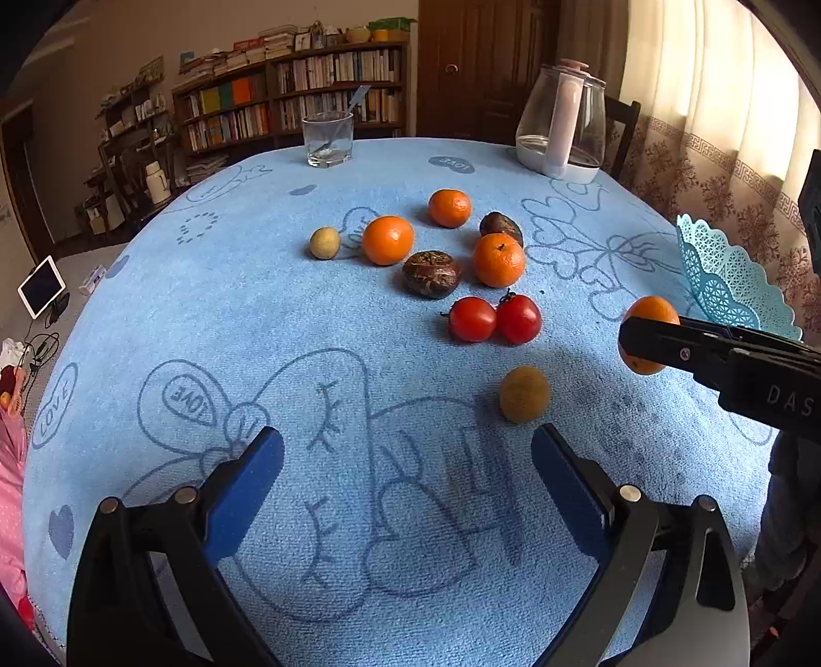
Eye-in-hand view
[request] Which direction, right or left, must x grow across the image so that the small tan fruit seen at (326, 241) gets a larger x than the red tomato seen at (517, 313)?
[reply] Left.
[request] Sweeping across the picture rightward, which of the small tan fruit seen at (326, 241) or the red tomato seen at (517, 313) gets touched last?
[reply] The red tomato.
